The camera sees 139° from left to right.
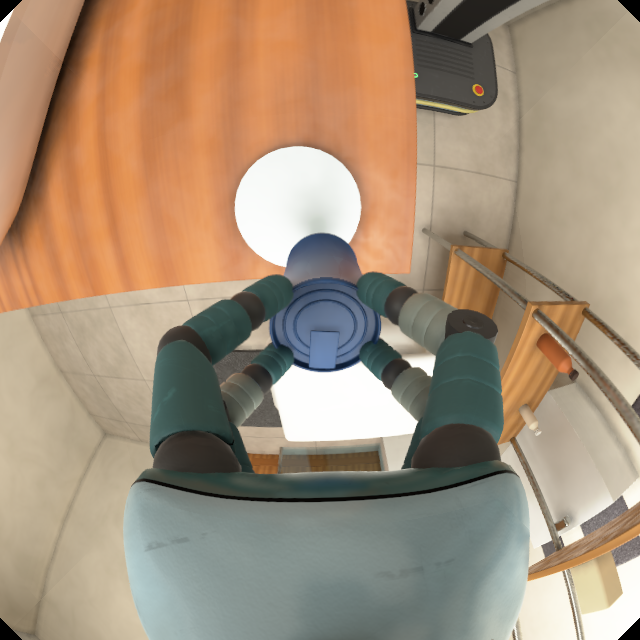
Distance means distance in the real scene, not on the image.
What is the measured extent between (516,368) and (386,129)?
2.049 ft

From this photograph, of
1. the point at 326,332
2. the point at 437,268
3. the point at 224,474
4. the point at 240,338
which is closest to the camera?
the point at 224,474

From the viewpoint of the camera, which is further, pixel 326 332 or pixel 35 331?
pixel 35 331

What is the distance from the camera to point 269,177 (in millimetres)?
221

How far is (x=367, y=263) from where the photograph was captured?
0.928 ft

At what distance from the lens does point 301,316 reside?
4.87 inches

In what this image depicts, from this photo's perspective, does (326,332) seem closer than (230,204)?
Yes

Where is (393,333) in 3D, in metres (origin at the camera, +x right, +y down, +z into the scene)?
(0.248, 0.046, 0.865)

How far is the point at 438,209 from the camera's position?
1.022 metres

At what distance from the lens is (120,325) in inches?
52.15

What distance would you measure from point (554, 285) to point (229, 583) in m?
0.889

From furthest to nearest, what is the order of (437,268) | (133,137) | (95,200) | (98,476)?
(98,476), (437,268), (95,200), (133,137)

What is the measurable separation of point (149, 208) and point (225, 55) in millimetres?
190

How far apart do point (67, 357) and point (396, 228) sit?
8.442 feet

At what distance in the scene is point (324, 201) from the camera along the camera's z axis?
0.235 m

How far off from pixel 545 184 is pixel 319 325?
1283 mm

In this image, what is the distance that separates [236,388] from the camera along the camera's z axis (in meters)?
0.105

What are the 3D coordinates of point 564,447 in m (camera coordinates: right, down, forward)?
(0.807, 0.421, 0.526)

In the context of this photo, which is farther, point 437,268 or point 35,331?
point 35,331

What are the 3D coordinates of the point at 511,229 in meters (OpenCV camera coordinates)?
(0.978, -0.462, 1.043)

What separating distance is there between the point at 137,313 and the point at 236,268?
139.2 cm

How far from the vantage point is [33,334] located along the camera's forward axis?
128.8 centimetres

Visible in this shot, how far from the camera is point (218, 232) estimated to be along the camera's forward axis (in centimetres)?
26.1
